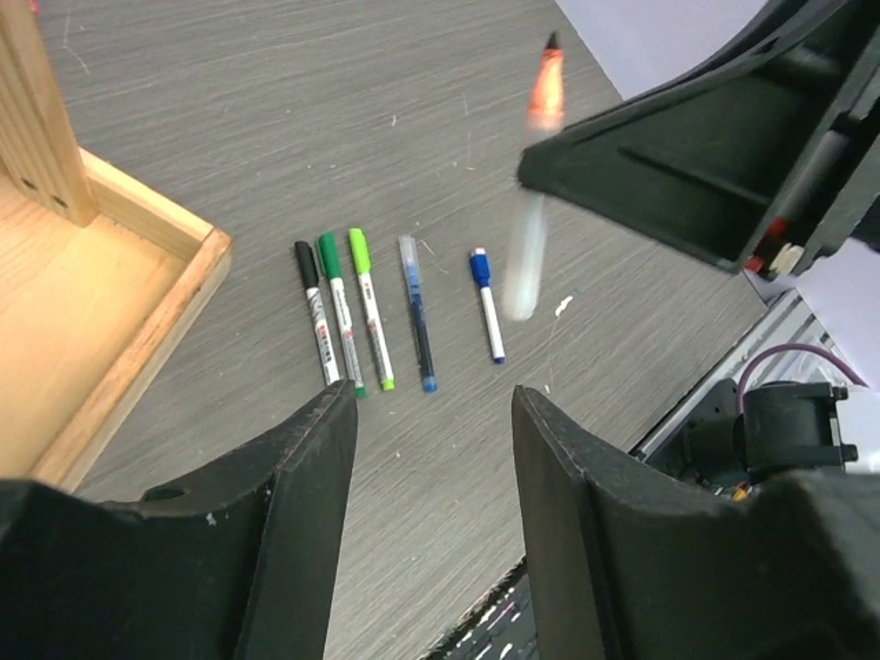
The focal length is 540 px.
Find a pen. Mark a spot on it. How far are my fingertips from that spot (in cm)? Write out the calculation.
Where the fingertips would meet: pixel (432, 393), depth ≈ 14.9 cm
Pen: pixel (355, 237), depth ≈ 45.9 cm
Forward = object depth - fingertip depth = 45.9 - 14.9 = 31.0 cm
Right of the fingertips ≈ -7.0 cm
Down from the fingertips ≈ -9.8 cm
Distance = √(forward² + right² + down²) = √(31.0² + (-7.0)² + (-9.8)²) = 33.3 cm
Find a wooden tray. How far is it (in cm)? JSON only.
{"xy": [112, 268], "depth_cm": 37.8}
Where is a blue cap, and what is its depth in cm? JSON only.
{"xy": [477, 257], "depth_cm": 50.4}
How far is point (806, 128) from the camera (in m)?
0.161
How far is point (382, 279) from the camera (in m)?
0.469
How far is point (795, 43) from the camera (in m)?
0.151
